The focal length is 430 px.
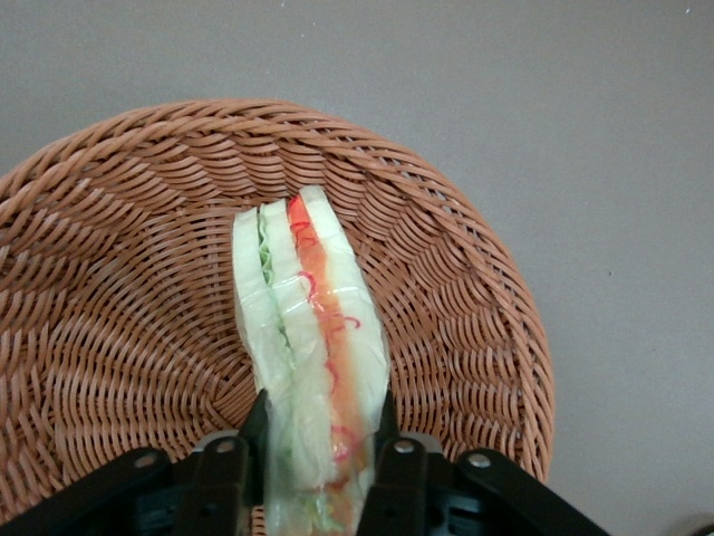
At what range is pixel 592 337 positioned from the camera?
262mm

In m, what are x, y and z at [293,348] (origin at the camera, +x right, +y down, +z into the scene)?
(-0.022, 0.025, 0.145)

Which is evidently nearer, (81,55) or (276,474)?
(276,474)

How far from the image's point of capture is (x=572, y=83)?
25.0 centimetres

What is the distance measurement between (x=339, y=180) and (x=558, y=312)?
0.509 ft

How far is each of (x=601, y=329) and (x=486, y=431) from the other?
0.10 m

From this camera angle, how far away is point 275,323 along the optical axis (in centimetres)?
15.0

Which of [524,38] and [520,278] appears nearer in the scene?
[520,278]

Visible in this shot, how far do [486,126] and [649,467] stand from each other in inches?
9.24

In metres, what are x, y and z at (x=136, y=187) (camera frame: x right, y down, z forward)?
(-0.105, -0.041, 0.203)

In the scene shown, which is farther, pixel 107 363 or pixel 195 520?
pixel 107 363

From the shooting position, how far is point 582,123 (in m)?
0.25

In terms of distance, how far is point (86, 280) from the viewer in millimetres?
224

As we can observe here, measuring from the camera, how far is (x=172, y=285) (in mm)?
227

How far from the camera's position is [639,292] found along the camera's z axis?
0.26 metres

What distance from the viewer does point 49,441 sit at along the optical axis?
229 mm

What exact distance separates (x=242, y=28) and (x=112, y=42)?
0.225 ft

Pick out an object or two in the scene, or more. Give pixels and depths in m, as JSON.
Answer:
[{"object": "basket", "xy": [112, 279], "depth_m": 0.224}, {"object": "sandwich", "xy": [307, 319], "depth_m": 0.149}]
